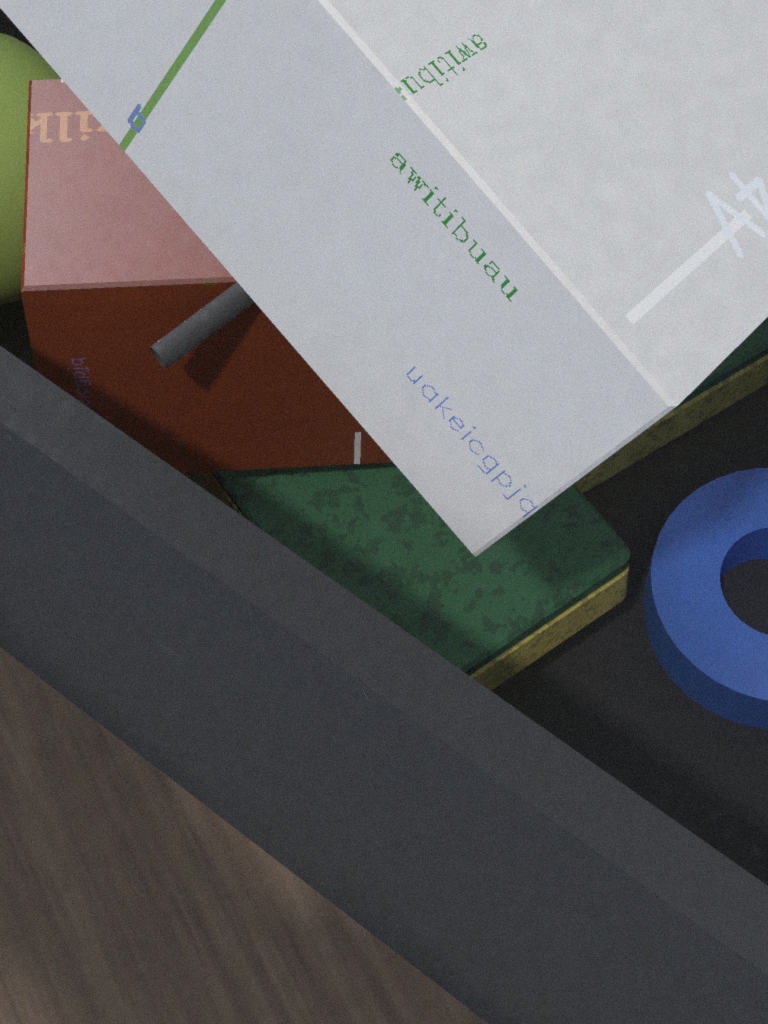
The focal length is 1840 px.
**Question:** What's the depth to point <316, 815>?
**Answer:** The depth is 40.4 cm.

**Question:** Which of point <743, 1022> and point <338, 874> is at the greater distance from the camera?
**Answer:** The farther one is point <338, 874>.

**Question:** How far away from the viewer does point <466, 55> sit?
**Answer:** 28.8 cm or so.

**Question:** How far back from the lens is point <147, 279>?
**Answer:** Roughly 39.3 cm from the viewpoint.

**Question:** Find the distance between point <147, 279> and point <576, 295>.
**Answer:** I get 14.0 cm.

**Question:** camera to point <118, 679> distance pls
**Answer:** Roughly 43.2 cm.

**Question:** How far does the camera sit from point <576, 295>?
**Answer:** It's about 27.8 cm away.

